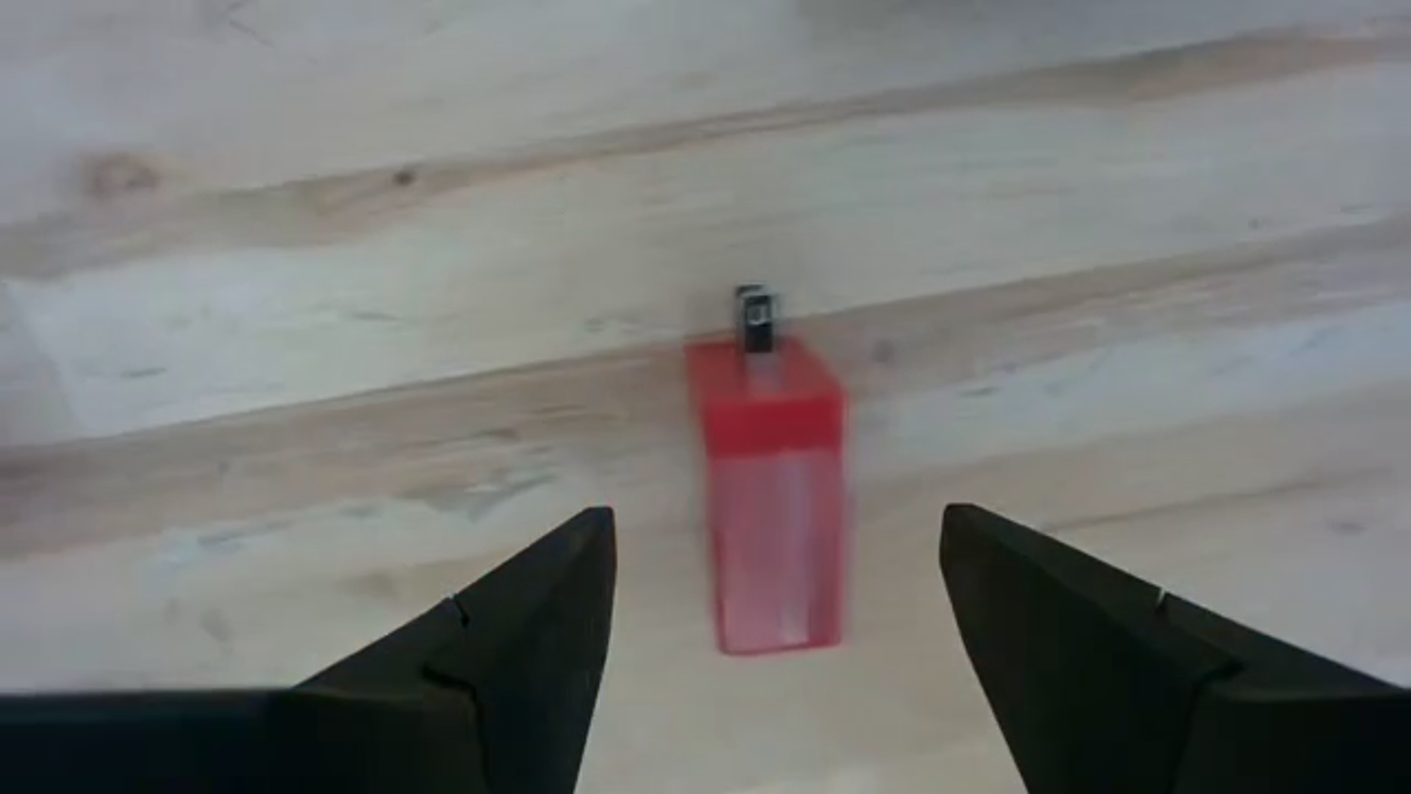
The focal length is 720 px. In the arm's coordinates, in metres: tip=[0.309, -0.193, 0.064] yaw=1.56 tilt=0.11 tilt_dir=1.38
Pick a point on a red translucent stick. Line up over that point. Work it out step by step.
Red translucent stick: at (768, 495)
Going straight down, the gripper lands at: (752, 460)
Offset right in the picture ≈ 0.003 m
Offset up in the picture ≈ -0.007 m
Picture right, in the arm's axes = (cos(yaw), sin(yaw)) = (cos(1.56), sin(1.56)) = (0.011, 1.000)
Picture up, in the arm's axes = (-sin(yaw), cos(yaw)) = (-1.000, 0.011)
Move = offset right × picture right + offset up × picture up = 0.003 × (0.011, 1.000) + (-0.007) × (-1.000, 0.011) = (0.007, 0.003) m
New position = tip + move = (0.309, -0.193) + (0.007, 0.003) = (0.316, -0.190) m
Length of the move = √(0.007² + 0.003²) = 0.008 m
Lined up before moving (within 0.02 m)? 0.008 < 0.02, so yes
